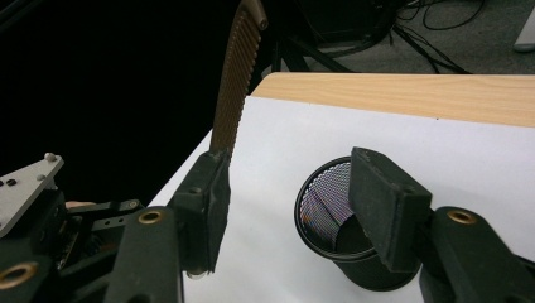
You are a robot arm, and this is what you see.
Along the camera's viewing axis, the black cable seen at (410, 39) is 1423 mm out.
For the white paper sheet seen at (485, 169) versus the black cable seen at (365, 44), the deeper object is the black cable.
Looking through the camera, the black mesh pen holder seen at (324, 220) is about 271 mm away.
